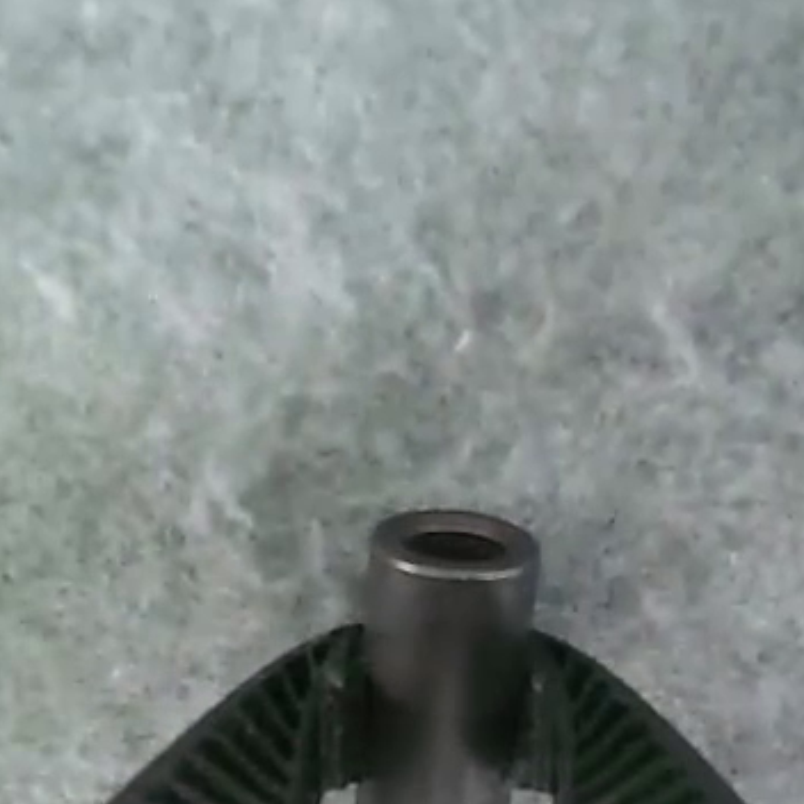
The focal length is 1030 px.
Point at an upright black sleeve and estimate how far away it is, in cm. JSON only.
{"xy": [446, 610], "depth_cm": 10.6}
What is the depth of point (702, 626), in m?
0.127
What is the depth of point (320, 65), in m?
0.114
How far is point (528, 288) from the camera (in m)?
0.119
